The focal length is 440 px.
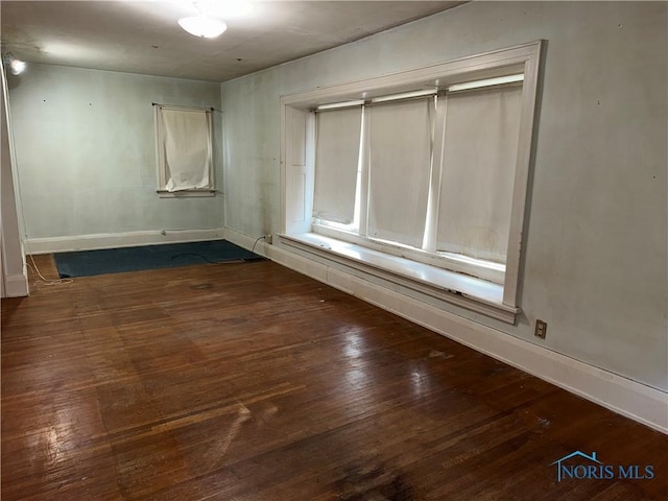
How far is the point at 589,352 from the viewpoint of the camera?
263 cm

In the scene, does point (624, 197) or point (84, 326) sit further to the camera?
point (84, 326)

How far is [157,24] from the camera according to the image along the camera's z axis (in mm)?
3816

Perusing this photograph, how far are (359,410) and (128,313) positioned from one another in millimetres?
2453

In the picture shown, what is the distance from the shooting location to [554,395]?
2684 millimetres

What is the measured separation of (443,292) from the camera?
11.6 feet

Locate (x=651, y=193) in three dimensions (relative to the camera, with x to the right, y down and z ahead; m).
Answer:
(1.65, -0.30, 2.29)

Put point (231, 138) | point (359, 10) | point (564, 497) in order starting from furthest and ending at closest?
point (231, 138) → point (359, 10) → point (564, 497)

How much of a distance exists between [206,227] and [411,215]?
423cm

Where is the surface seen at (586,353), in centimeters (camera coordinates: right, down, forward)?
(151, 61, 265)

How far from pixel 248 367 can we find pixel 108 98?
5.15 meters

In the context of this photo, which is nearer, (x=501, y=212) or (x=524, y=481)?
(x=524, y=481)

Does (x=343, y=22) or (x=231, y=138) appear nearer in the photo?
(x=343, y=22)

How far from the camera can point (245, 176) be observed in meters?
6.63

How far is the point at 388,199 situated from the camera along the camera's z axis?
451cm

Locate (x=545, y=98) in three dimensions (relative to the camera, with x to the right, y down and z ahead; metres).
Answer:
(1.31, -0.94, 2.74)

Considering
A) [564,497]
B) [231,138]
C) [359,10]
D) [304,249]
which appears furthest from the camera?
[231,138]

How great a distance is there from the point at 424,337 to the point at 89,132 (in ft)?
18.0

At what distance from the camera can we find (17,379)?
2748 millimetres

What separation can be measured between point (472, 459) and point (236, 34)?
3.90 m

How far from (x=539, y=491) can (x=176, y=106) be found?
670cm

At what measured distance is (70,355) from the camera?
310cm

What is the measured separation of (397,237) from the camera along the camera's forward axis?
446 centimetres
